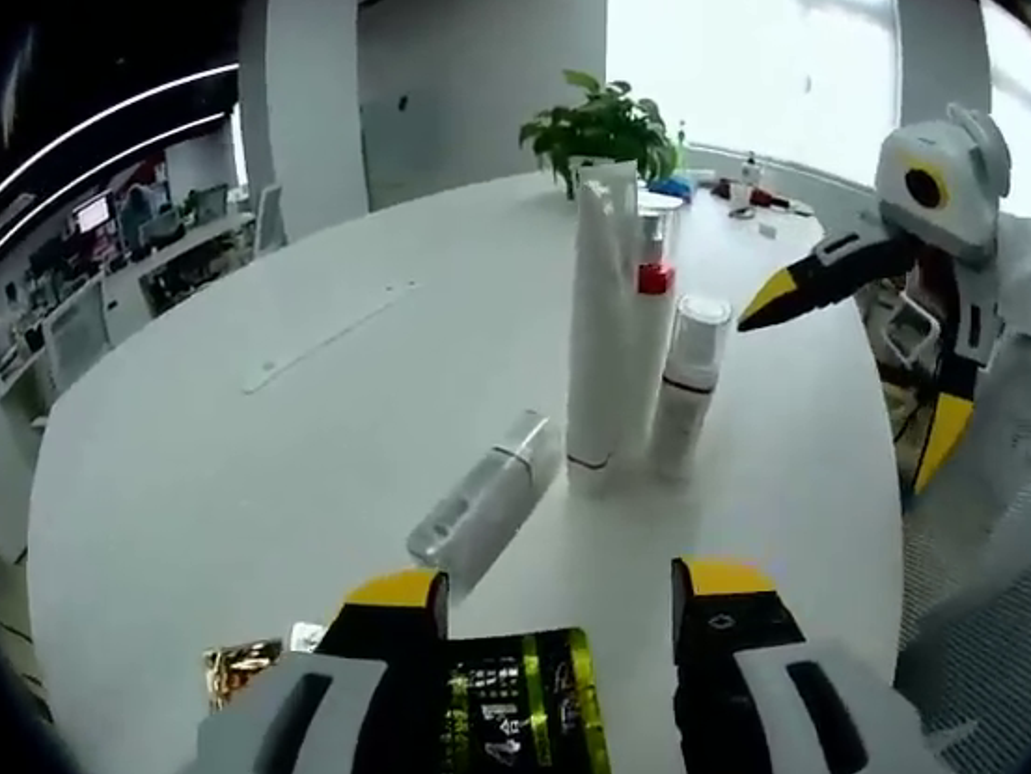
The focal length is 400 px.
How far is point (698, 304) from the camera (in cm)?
18.7
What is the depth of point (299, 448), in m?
0.268
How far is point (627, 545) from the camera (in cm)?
21.3
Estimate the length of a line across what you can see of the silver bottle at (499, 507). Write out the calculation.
Actual size ≈ 4.5 cm
Edge pixels: (464, 475), (521, 527)
Size in the image = √((521 - 464)² + (527 - 475)²) = 77 px
